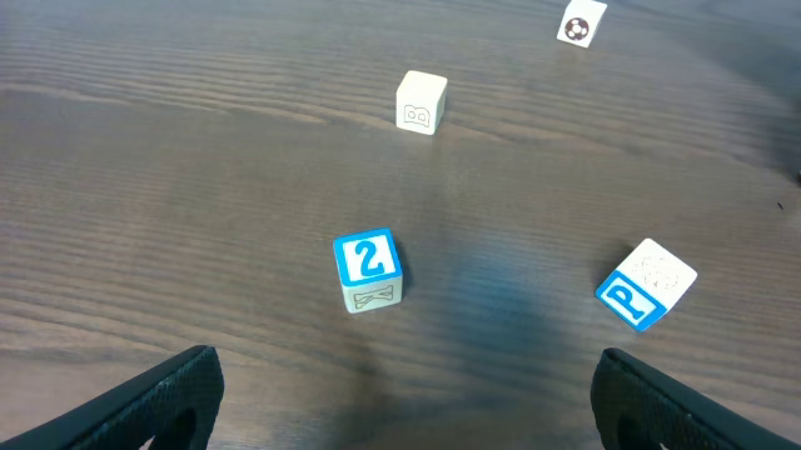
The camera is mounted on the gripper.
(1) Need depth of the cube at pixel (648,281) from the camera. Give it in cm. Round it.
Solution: It's about 20 cm away.
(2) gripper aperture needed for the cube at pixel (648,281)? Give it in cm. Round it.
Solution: It measures about 4 cm.
